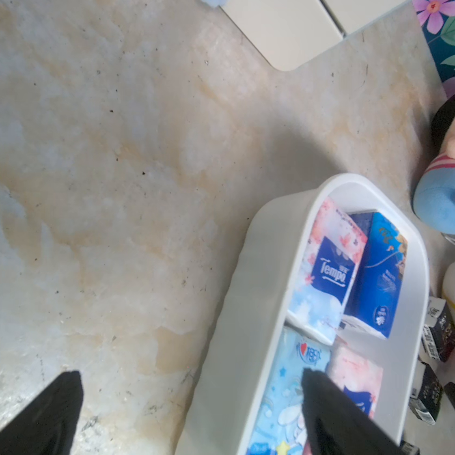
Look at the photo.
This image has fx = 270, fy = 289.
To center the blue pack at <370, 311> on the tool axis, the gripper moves 116 millimeters right and 41 millimeters down.
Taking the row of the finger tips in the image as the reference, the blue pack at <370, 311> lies above it.
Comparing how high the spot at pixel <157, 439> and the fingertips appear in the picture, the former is lower.
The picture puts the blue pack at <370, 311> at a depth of 184 millimeters.
